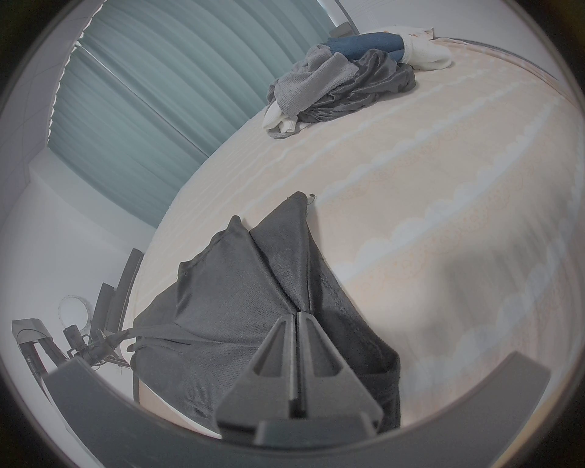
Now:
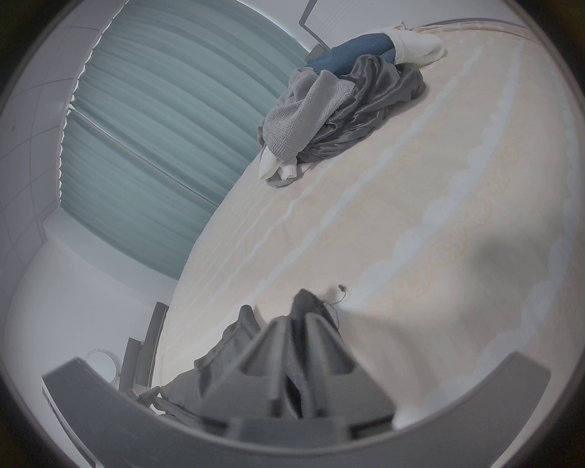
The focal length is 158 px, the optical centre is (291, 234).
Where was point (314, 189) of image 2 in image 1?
[306, 141]
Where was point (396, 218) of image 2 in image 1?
[355, 159]
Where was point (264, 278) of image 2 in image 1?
[253, 199]
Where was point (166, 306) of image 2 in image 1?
[142, 253]
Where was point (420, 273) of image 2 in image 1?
[361, 185]
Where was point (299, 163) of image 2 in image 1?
[299, 121]
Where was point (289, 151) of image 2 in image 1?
[293, 109]
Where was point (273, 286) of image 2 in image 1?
[260, 203]
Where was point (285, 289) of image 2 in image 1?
[270, 203]
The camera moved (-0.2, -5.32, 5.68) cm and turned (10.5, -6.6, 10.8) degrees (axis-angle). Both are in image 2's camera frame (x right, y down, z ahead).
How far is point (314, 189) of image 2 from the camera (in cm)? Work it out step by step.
Same point in image 1: (306, 141)
Lens distortion: too large to triangulate
Estimated depth: about 20.3 cm
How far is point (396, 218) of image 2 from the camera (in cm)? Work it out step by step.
Same point in image 1: (355, 159)
Lens distortion: too large to triangulate
Estimated depth: about 9.9 cm
